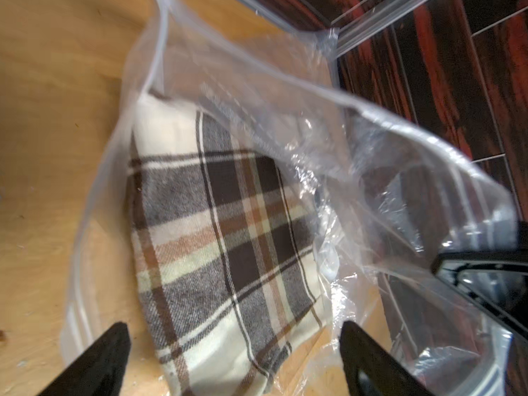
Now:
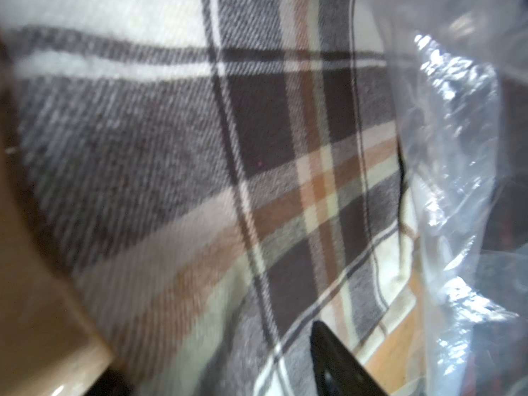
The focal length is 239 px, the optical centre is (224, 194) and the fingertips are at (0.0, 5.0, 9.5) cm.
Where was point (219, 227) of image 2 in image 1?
[203, 225]
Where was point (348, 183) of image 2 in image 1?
[276, 215]
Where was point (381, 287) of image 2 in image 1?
[308, 284]
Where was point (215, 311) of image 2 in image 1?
[196, 257]
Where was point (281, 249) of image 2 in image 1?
[235, 243]
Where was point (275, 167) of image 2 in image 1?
[230, 202]
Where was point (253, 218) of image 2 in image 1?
[219, 225]
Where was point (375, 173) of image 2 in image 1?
[295, 211]
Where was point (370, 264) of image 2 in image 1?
[297, 266]
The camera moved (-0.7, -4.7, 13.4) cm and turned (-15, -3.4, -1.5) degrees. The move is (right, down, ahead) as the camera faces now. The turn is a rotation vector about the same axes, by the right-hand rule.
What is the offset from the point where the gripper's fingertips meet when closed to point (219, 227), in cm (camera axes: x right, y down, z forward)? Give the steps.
Same point in image 1: (203, 225)
Lens distortion: small
With the camera's turn undone = (203, 225) rotated by (15, 3.4, 1.5) degrees = (217, 162)
Disparity in y = 162 - 227 = -65 px
Pixels from centre = 162 - 194 = -32 px
Depth = (focal length · move down - pixels from centre · move ahead) / disparity = (239 · (-4.7) - (-32) · 13.4) / (-65) = (-1123.3 - (-428.8)) / (-65) = -694.5 / (-65) = 10.7 cm
Right of the camera = (x - centre x) · depth / focal length = (219 - 224) · 10.7 / 239 = -0.2 cm
Down from the camera = (y - centre y) · depth / focal length = (227 - 194) · 10.7 / 239 = 1.5 cm
From the fingertips = (right, down, depth) - fingertips = (-0.2, 1.5, 10.7) - (0.0, 5.0, 9.5) = (-0.2, -3.5, 1.2) cm
Would the fingertips close on that exact spot? no
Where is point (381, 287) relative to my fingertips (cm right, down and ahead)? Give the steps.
Same point in image 1: (308, 284)
Lens distortion: small
With the camera's turn undone = (308, 284) rotated by (15, 3.4, 1.5) degrees = (317, 221)
Disparity in y = 221 - 287 = -66 px
Pixels from centre = 221 - 194 = 27 px
Depth = (focal length · move down - pixels from centre · move ahead) / disparity = (239 · (-4.7) - 27 · 13.4) / (-66) = (-1123.3 - 361.8) / (-66) = -1485.1 / (-66) = 22.5 cm
Right of the camera ≈ 14.9 cm
Down from the camera ≈ 8.2 cm
From the fingertips = (right, down, depth) - fingertips = (14.9, 8.2, 22.5) - (0.0, 5.0, 9.5) = (14.9, 3.2, 13.0) cm
Would the fingertips close on that exact spot? no
